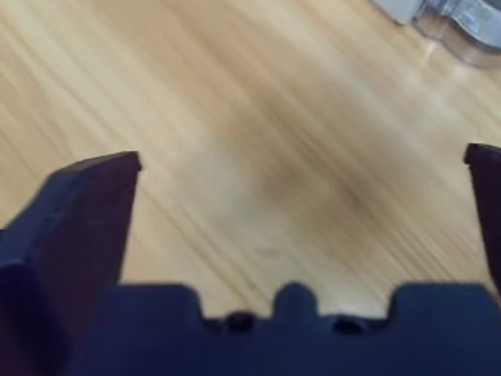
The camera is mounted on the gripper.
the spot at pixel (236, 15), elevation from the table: 0.0 centimeters
